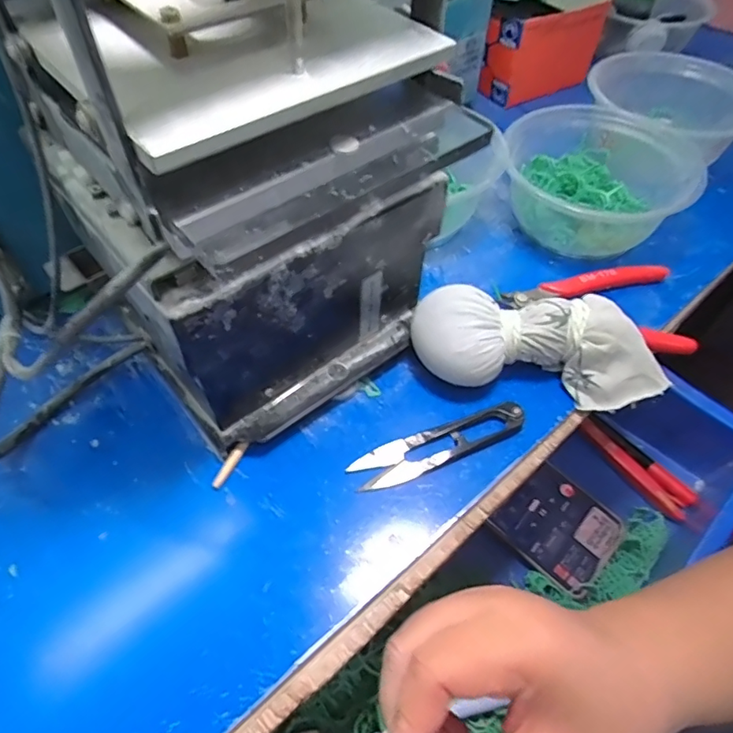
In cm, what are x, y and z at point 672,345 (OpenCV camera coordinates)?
(19.3, -1.3, 33.3)

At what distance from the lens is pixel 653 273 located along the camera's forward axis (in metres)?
0.371

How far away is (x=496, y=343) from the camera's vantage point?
0.982 feet

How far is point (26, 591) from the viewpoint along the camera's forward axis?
251 millimetres

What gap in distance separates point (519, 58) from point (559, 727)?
52.3 centimetres

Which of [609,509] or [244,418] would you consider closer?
[244,418]

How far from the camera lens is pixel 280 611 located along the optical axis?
0.247 meters

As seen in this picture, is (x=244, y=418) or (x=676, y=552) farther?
(x=676, y=552)

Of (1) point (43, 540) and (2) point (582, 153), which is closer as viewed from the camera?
(1) point (43, 540)

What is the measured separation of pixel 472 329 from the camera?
0.971 feet

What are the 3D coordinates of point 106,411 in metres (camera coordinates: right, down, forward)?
(-0.153, 0.026, 0.312)

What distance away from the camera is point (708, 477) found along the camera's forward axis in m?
0.430

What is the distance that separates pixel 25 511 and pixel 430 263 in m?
0.297

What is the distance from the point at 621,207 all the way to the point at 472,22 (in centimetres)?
20.3

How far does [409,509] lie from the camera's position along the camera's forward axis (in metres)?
0.278

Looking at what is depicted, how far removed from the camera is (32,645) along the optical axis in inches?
9.34

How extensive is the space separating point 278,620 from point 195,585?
0.044 metres

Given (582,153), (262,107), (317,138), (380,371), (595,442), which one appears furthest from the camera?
(595,442)

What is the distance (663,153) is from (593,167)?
0.050m

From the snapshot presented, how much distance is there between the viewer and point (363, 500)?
280 mm

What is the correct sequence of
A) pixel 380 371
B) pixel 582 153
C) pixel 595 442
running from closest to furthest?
pixel 380 371 → pixel 582 153 → pixel 595 442

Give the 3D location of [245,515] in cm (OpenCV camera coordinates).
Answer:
(-6.3, 7.7, 27.5)
